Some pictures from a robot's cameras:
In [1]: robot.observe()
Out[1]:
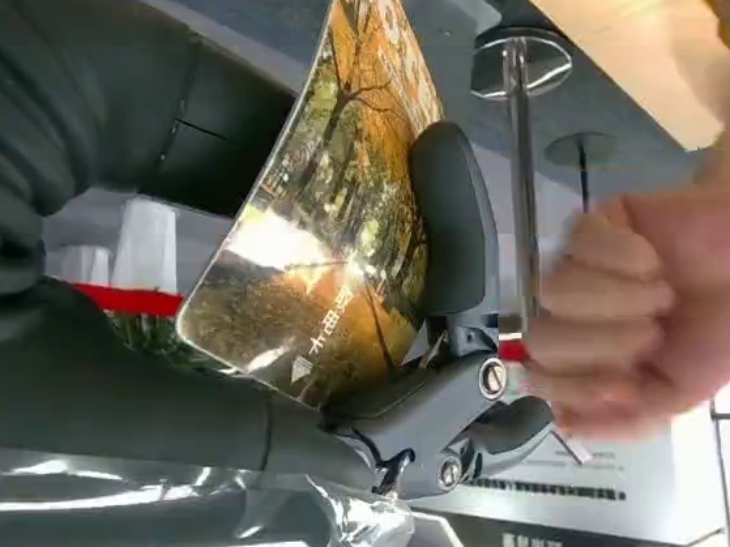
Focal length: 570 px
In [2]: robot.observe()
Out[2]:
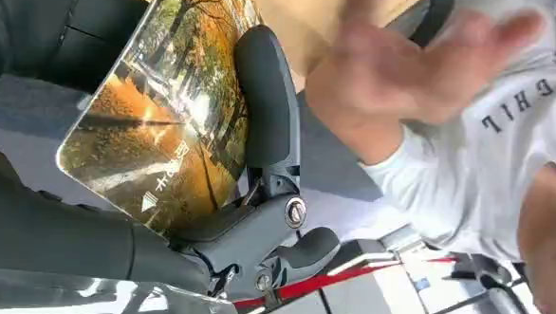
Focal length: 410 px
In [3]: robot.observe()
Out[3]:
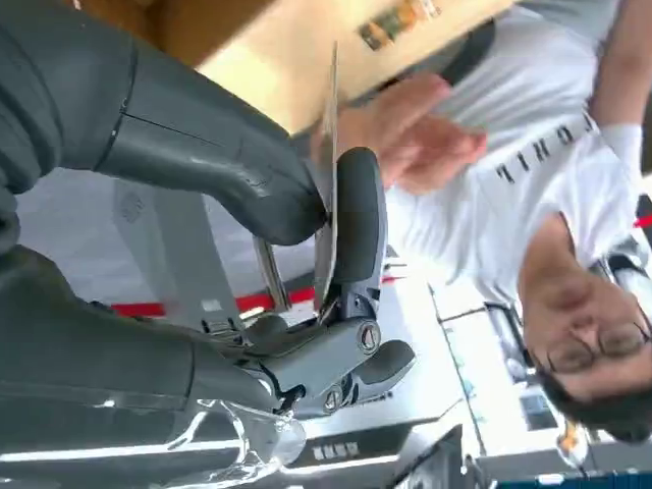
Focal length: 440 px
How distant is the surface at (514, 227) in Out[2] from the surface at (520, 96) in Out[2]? 0.24 m
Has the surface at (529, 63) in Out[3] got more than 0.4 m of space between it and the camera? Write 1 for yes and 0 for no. 1
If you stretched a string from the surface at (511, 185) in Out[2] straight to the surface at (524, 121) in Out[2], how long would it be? 0.13 m
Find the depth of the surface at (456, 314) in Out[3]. 4.52 m
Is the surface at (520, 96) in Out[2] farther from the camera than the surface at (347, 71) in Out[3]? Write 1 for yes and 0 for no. 1
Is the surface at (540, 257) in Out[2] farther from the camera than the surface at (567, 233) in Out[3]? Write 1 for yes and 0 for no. 0
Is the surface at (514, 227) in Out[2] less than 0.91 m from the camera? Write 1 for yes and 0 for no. 1
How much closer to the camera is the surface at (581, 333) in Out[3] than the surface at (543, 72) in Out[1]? 0.93 m
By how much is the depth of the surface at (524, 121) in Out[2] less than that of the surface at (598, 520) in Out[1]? 3.08 m
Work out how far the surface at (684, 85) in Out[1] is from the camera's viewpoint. 0.39 m
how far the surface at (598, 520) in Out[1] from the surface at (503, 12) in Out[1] 3.69 m
